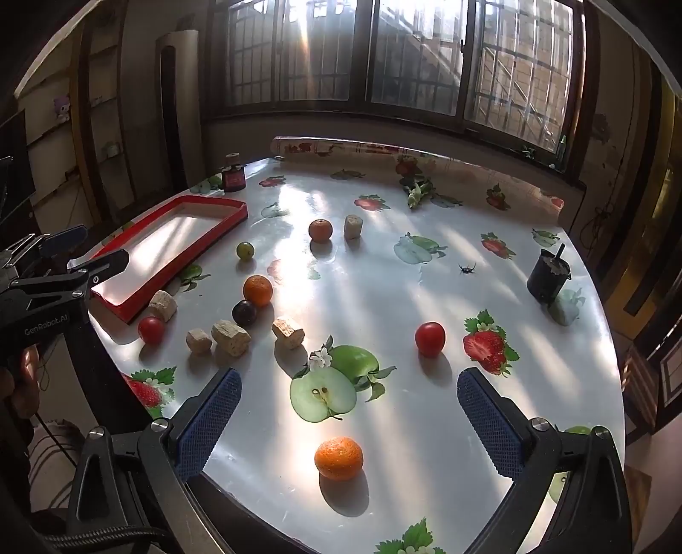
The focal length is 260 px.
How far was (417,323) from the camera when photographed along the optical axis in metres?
0.288

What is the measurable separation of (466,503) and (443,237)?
1.325 ft

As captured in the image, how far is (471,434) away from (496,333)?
0.451 feet

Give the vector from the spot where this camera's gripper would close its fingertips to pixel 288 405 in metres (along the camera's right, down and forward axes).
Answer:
(-0.052, 0.061, 0.080)

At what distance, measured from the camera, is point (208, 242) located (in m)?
0.365

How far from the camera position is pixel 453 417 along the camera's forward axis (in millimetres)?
205

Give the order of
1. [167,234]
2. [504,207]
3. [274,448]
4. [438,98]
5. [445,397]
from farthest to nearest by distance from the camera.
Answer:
[438,98]
[504,207]
[167,234]
[445,397]
[274,448]

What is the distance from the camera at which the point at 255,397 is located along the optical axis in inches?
8.34

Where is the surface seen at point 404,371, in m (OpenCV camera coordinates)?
(0.055, 0.075, 0.241)

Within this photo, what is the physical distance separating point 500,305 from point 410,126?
4.162 feet

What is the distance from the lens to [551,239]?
47.3cm

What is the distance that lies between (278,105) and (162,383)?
1973mm

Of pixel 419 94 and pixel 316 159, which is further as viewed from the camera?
pixel 419 94

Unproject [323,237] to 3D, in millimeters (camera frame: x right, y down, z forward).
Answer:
(-37, -84, 385)

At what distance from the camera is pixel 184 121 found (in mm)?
1389

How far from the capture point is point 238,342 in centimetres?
23.5

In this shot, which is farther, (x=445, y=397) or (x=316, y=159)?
(x=316, y=159)

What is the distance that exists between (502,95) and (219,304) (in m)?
1.646

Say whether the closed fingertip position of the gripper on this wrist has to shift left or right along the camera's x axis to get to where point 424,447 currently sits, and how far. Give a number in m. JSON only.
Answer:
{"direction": "right", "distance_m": 0.062}

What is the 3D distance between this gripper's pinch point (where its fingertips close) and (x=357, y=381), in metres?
0.113

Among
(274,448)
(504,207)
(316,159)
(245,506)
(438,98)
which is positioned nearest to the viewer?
(245,506)

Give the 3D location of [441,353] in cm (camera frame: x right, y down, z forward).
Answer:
(9.8, 6.2, 25.8)

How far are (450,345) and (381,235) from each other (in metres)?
0.223

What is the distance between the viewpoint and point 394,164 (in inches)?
26.29

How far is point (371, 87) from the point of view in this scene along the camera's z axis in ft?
4.084

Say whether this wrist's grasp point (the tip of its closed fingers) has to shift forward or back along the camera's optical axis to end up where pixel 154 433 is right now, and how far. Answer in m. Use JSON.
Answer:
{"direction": "back", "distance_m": 0.073}

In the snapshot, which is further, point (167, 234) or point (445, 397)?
point (167, 234)
